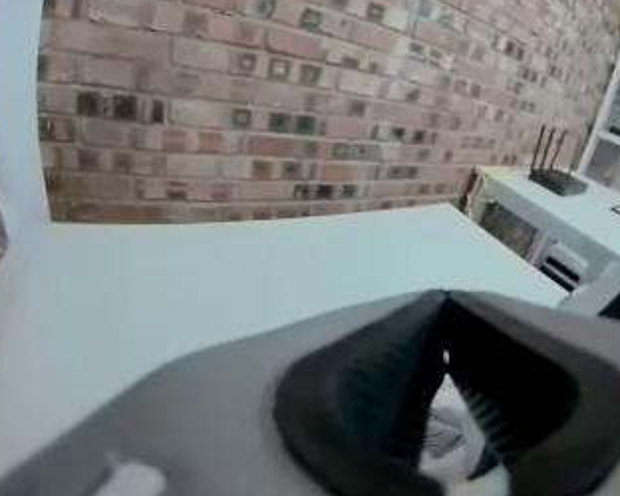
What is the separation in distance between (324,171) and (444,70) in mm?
453

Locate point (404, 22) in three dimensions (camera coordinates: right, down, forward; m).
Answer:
(0.198, -0.551, 0.575)

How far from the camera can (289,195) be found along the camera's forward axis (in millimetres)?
806

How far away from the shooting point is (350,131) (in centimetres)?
73.5

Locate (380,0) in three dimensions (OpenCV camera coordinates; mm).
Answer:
(123, -567, 531)

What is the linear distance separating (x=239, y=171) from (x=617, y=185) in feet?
8.61

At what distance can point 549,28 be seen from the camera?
2.107 ft

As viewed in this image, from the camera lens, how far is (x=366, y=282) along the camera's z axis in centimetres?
44.3

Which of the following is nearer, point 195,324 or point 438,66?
point 195,324

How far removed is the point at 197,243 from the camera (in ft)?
1.49

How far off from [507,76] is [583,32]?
22.05 inches

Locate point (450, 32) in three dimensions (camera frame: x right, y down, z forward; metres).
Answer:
(0.351, -0.584, 0.610)

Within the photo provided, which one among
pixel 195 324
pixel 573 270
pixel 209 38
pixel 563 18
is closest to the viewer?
pixel 195 324

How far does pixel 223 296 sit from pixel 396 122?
62.9 cm

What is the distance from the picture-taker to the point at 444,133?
32.34 inches

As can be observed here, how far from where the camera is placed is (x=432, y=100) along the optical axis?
733 millimetres

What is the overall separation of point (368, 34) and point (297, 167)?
0.38 m

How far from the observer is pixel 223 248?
0.46 meters

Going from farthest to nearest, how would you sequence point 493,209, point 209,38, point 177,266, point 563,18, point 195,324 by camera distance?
point 493,209 > point 563,18 > point 209,38 > point 177,266 > point 195,324

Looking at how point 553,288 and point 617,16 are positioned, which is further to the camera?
point 617,16

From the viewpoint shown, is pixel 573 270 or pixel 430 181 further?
pixel 573 270

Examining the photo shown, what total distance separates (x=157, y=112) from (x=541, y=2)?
122.2 cm

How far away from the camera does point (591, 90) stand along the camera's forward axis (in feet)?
2.94
